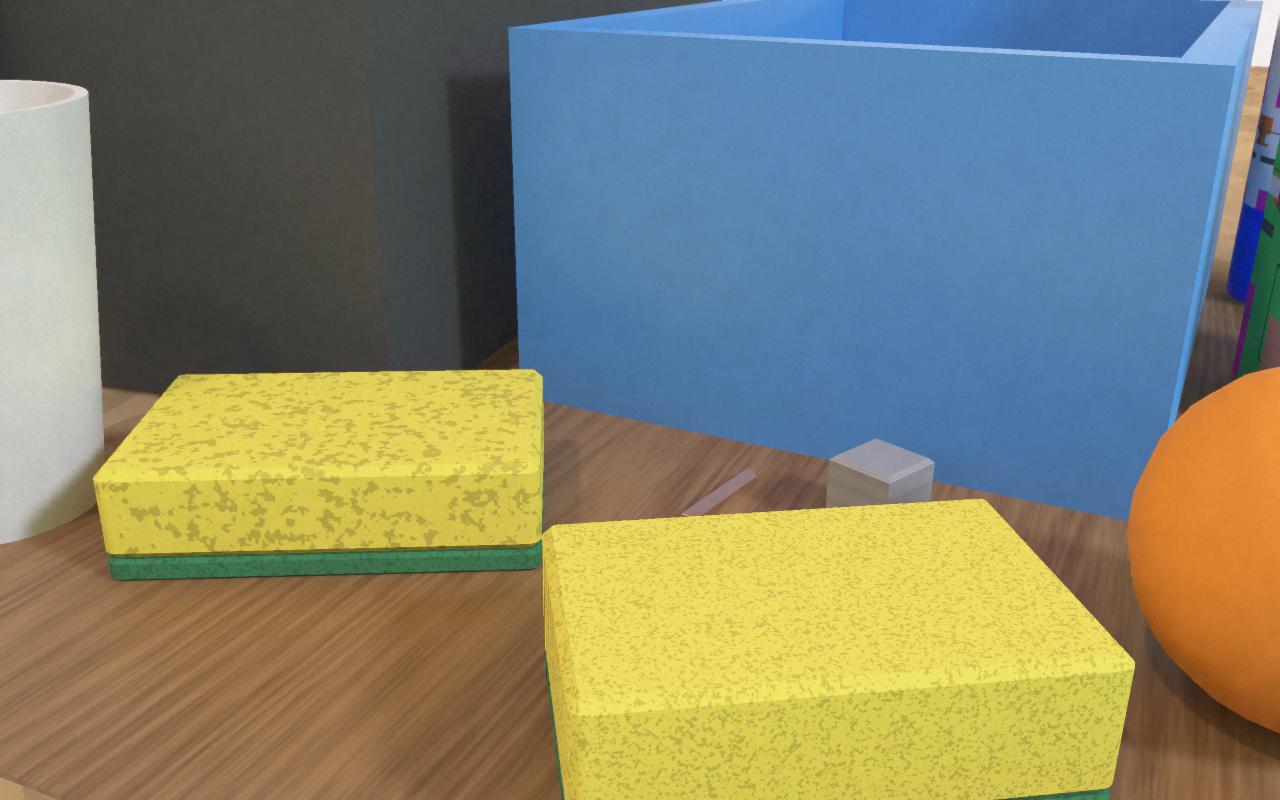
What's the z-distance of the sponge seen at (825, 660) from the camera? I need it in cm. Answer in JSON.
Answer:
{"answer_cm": 20.0}
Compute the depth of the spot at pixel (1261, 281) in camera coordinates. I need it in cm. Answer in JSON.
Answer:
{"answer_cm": 40.6}
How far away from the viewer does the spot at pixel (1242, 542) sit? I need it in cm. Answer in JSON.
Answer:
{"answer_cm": 21.2}
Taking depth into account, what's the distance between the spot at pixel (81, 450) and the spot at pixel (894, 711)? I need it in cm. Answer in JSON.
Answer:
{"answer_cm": 22.8}
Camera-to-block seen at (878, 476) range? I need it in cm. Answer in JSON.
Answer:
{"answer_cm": 30.4}
